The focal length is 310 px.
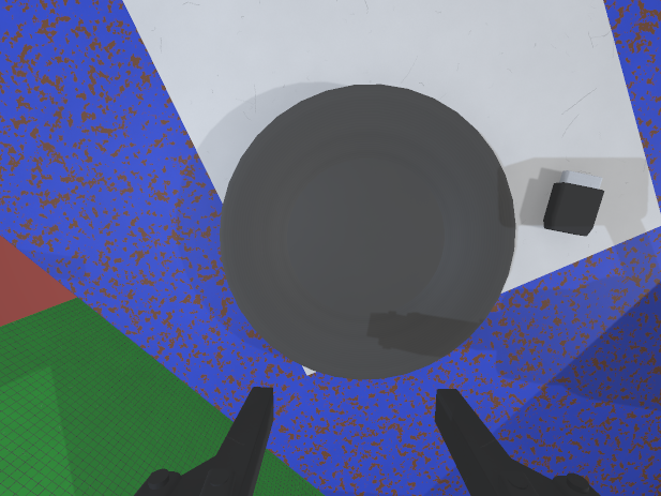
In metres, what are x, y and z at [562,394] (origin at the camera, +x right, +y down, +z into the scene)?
(0.183, 0.116, 0.246)

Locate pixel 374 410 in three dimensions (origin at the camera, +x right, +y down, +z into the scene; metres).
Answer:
(0.034, 0.128, 0.245)

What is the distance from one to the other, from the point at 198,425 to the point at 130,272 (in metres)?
0.561

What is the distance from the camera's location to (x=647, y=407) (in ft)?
0.818

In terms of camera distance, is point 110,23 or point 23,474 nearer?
point 110,23

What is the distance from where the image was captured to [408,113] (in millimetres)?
199

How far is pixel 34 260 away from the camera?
0.223 m

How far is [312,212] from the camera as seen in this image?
218 mm

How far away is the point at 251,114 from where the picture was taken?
212 millimetres

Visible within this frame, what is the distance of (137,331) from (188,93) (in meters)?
0.172

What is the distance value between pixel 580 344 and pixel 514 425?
82 millimetres

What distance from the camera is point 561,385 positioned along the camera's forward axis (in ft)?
0.804

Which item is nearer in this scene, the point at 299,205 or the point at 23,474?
the point at 299,205

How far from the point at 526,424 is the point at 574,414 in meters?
0.039

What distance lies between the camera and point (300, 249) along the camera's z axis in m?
0.221

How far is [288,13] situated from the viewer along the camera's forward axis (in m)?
0.204

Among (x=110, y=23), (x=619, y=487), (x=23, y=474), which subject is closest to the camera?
(x=110, y=23)
